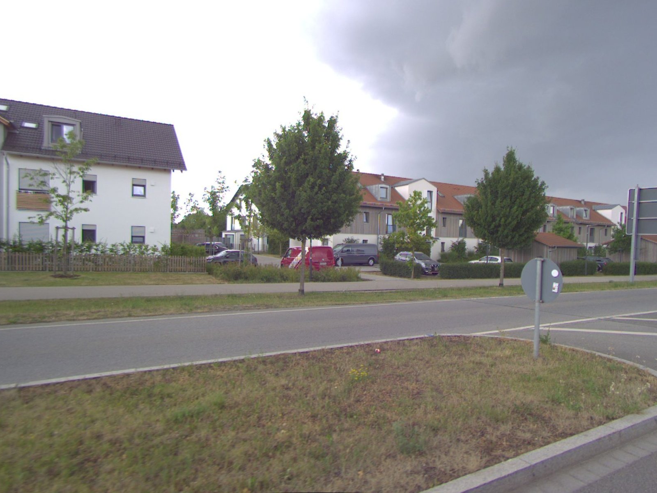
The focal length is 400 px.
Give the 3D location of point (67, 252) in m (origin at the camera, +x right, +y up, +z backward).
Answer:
(-13.25, -0.29, -20.32)

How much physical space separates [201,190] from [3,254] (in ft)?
48.8

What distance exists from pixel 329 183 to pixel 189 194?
98.6 feet

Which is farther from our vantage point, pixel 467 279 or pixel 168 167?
pixel 168 167

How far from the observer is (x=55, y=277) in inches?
652

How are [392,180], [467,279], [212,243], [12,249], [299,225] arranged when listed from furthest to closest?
[392,180] → [212,243] → [467,279] → [12,249] → [299,225]

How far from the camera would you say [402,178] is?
48972 mm

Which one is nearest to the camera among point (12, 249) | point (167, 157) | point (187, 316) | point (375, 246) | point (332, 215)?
point (187, 316)

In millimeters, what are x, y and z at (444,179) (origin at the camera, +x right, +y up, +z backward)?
(16010, 8831, -56102)

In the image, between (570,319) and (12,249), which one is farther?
(12,249)

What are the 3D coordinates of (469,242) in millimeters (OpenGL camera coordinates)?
(17975, 532, -51663)

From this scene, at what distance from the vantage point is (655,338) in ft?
23.5

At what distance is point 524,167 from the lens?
67.5ft

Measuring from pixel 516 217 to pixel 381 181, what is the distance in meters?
24.5

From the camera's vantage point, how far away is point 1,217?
72.1ft

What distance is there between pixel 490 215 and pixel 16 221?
84.8 ft

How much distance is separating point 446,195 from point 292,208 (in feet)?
135

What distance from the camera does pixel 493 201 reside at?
20.6m

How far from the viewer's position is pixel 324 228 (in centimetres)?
1476

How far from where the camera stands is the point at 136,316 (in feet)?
26.0

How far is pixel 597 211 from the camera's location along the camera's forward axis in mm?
69461

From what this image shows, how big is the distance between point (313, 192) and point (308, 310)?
5.21 metres

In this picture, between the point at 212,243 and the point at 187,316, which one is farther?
the point at 212,243
